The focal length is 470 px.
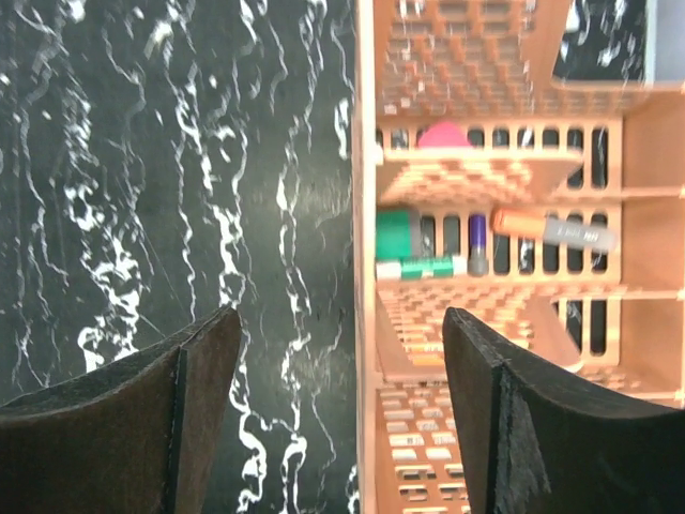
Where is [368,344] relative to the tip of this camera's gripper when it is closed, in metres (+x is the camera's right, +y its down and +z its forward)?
(0.010, 0.012, 0.016)

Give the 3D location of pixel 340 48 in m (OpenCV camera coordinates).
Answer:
(-0.001, -0.193, 0.432)

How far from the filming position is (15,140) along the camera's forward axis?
43.8 centimetres

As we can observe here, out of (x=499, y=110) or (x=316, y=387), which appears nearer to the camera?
(x=499, y=110)

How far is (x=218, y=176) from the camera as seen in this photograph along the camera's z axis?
43.7cm

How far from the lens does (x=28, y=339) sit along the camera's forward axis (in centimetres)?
44.6

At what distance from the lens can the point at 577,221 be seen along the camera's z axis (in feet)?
1.406

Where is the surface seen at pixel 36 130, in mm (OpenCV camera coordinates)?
(-281, -116, 437)

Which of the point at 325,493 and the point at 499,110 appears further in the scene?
the point at 325,493

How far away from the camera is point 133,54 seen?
43.4cm

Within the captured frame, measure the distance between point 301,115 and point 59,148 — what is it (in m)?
0.225

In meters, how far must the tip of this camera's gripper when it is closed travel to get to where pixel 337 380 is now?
0.312

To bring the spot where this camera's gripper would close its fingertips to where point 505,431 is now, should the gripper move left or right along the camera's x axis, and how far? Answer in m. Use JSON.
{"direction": "right", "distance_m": 0.031}

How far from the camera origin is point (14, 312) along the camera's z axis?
0.444m

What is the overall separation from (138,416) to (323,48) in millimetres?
414

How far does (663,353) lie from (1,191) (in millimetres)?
610

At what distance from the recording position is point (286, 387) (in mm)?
445

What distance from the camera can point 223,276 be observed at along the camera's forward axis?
0.441 metres

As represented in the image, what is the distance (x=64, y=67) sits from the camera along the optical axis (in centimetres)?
43.5

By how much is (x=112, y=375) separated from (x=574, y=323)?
17.38 inches

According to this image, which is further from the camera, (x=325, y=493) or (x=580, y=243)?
(x=325, y=493)

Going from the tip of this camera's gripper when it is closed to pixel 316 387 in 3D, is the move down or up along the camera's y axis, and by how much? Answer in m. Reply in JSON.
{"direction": "down", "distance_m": 0.105}

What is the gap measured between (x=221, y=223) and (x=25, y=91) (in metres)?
0.214

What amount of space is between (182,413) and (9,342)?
44.6 centimetres

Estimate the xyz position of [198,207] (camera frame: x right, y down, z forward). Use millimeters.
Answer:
(-134, -46, 439)
